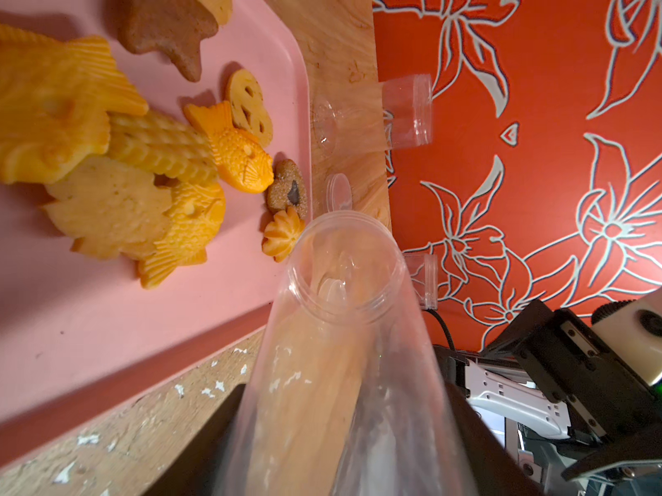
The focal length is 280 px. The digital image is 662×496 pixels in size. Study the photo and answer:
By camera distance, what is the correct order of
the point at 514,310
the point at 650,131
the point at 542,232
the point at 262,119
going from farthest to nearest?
the point at 514,310 > the point at 542,232 > the point at 650,131 > the point at 262,119

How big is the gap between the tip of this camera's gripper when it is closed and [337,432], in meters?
0.01

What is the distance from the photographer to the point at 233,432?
7.7cm

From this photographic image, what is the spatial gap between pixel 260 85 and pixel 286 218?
0.319ft

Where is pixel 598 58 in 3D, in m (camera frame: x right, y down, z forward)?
(0.481, -0.318, 0.472)

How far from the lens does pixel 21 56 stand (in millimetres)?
85

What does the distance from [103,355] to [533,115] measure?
72.0 cm

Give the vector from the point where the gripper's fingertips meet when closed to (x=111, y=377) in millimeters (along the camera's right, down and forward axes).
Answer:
(-98, 4, 28)

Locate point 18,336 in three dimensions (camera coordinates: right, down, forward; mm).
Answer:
(-107, 28, 99)

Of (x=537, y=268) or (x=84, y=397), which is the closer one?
(x=84, y=397)

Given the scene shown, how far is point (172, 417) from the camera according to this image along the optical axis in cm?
15.4

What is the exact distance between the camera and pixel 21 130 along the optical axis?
3.20 inches

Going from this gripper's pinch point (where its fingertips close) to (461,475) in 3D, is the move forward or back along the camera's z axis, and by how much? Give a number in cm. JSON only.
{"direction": "back", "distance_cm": 2.4}

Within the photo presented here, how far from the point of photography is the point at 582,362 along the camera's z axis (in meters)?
0.24

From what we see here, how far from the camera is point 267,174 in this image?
19.1 cm

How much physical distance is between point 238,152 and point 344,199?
0.690 feet

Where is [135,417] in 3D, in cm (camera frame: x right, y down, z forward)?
(-9.3, 7.5, 13.8)

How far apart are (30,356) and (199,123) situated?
0.387ft

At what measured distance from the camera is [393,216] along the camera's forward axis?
748mm

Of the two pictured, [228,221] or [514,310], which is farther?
[514,310]

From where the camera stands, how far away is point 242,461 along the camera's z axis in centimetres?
9.9

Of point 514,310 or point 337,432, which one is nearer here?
point 337,432

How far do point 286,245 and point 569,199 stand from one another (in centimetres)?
65.8

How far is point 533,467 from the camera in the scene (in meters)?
0.73

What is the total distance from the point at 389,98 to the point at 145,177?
24.6 cm

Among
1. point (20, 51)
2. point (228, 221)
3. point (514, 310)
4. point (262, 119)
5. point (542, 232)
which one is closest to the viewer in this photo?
point (20, 51)

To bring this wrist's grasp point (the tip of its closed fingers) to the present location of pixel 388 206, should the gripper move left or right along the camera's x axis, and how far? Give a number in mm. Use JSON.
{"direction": "right", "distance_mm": 128}
